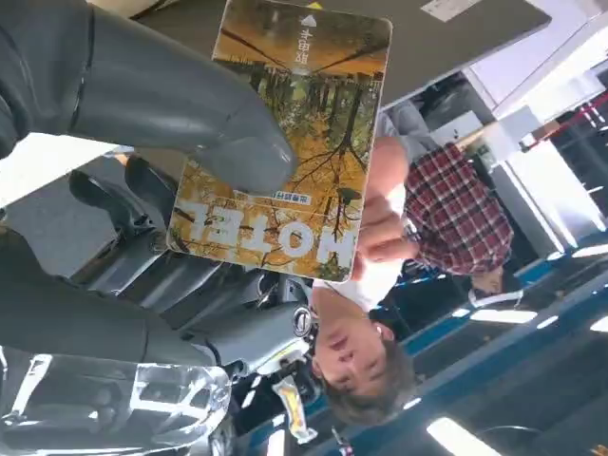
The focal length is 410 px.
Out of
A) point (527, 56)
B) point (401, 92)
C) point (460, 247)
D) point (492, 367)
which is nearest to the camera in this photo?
point (401, 92)

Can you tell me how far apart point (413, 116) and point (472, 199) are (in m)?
0.587

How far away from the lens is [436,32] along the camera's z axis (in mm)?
351

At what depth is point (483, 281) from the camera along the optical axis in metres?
2.049

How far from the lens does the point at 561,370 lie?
3.380 metres

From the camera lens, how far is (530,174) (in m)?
5.269

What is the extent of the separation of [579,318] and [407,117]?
2.763m

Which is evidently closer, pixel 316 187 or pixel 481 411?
pixel 316 187

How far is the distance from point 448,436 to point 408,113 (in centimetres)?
243.1

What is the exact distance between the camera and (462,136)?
2698 mm

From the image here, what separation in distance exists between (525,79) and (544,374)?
11.909ft

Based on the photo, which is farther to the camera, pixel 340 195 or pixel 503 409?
pixel 503 409

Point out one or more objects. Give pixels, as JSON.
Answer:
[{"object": "card", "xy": [327, 152]}]

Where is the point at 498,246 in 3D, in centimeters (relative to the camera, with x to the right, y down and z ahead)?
(95.6, 9.2, 208.3)

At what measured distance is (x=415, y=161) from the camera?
87.66 inches

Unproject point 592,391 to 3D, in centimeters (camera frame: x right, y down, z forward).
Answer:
(203.2, 116.0, 299.5)

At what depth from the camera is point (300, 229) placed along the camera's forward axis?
12.1 centimetres

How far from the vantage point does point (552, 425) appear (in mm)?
2920
